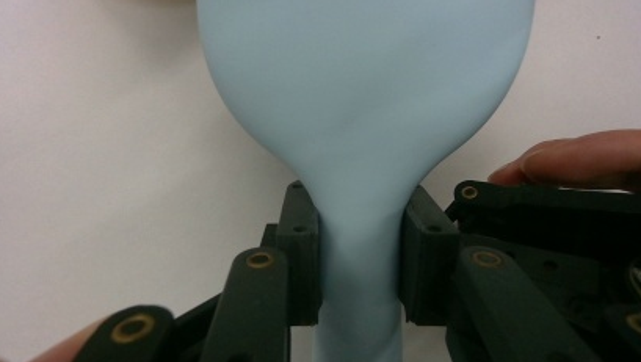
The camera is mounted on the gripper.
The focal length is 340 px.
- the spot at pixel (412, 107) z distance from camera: 6.6 centimeters
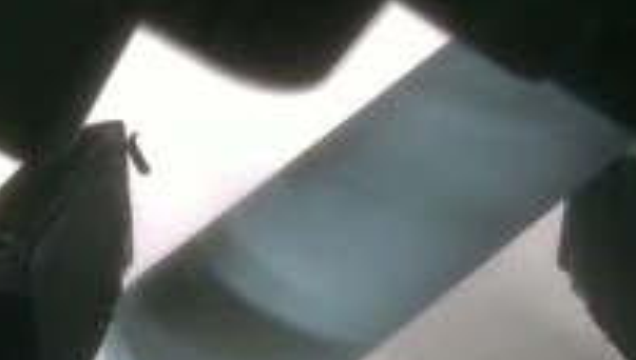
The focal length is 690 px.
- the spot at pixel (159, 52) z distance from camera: 25.1 centimeters
